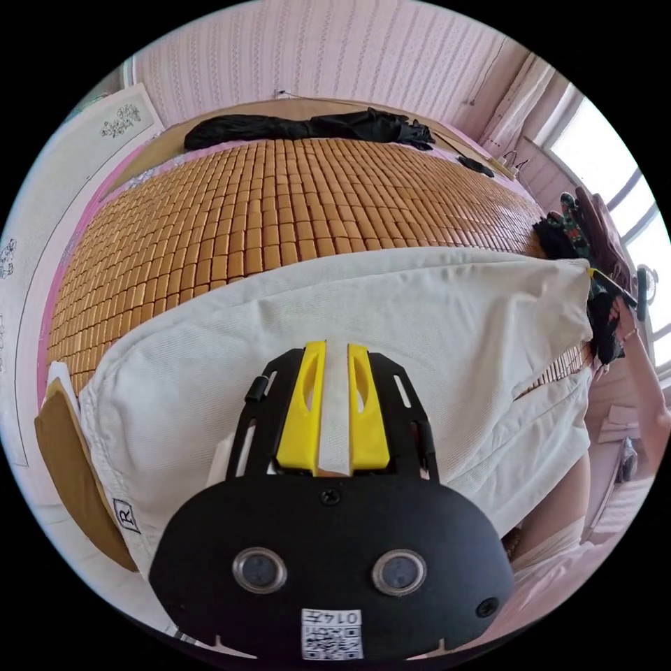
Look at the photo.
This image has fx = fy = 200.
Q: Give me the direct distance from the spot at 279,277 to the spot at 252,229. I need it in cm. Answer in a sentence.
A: The distance separating the spot at 279,277 and the spot at 252,229 is roughly 14.1 cm.
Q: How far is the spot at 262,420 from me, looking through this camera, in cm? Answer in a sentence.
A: The distance between the lens and the spot at 262,420 is 7.2 cm.
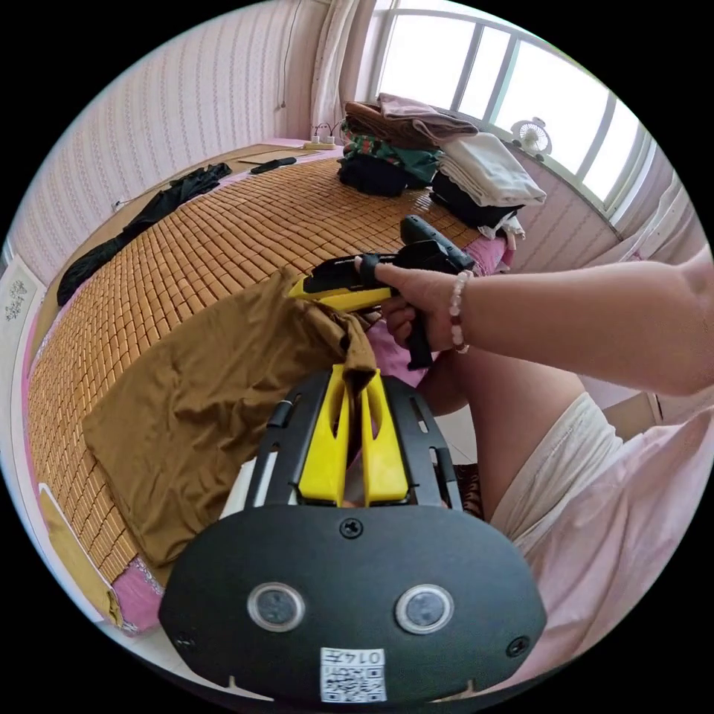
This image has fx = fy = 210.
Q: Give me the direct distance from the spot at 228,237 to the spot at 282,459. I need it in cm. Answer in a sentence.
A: The distance separating the spot at 228,237 and the spot at 282,459 is roughly 60.6 cm.
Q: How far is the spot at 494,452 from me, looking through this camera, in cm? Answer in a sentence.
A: The distance between the lens and the spot at 494,452 is 26.6 cm.
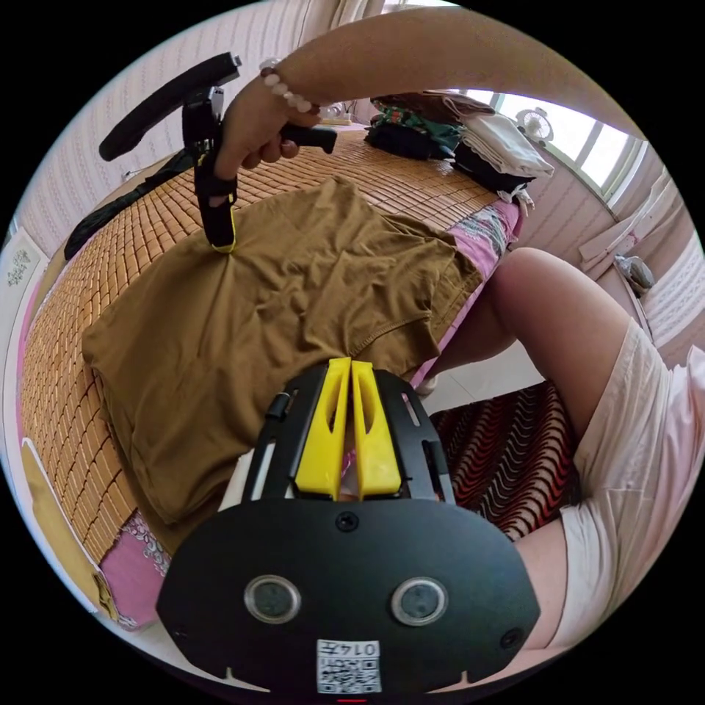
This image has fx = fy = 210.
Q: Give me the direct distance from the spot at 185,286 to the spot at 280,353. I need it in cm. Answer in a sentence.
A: The distance separating the spot at 185,286 and the spot at 280,353 is roughly 16.6 cm.
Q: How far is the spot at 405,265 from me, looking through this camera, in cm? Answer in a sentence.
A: The distance between the lens and the spot at 405,265 is 24.5 cm.
